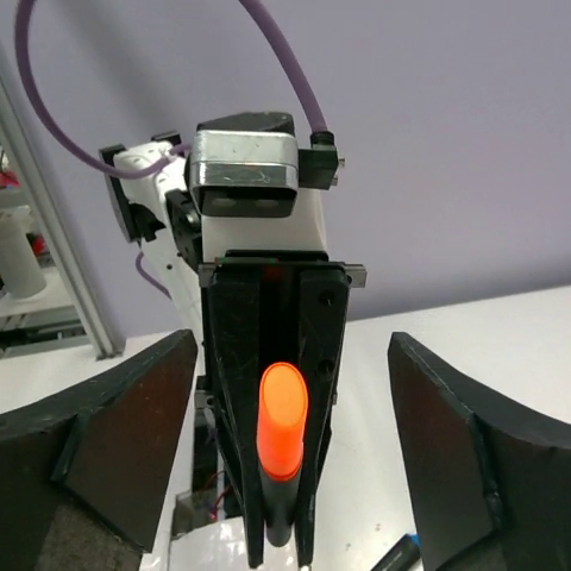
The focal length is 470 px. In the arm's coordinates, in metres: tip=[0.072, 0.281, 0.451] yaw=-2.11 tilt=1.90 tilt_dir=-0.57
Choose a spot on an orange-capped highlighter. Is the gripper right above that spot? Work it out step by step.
Orange-capped highlighter: pixel (282, 411)
Going straight down, the gripper lands at: (295, 382)
Error right in the picture ≈ -0.005 m
Error up in the picture ≈ -0.010 m
Picture right, in the arm's axes = (cos(yaw), sin(yaw)) = (cos(-2.11), sin(-2.11)) = (-0.513, -0.858)
Picture up, in the arm's axes = (-sin(yaw), cos(yaw)) = (0.858, -0.513)
Move = error right · picture right + error up · picture up = -0.005 · (-0.513, -0.858) + (-0.010) · (0.858, -0.513) = (-0.006, 0.009) m
Goal = tip + move = (0.072, 0.281) + (-0.006, 0.009) = (0.066, 0.290) m
Length of the move = √((-0.006)² + 0.009²) = 0.011 m
Lined up (within 0.02 m)? 0.011 < 0.02, so yes
